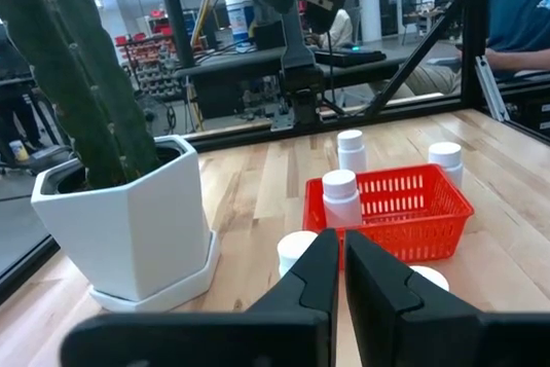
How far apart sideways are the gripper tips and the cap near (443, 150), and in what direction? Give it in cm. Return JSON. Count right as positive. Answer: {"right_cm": 14.6}
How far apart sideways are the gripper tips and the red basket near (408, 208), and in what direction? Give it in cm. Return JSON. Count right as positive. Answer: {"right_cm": 11.0}
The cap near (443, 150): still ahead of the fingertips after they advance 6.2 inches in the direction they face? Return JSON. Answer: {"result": true}
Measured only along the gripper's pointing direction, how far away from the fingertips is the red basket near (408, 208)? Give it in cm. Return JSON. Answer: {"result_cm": 28.1}
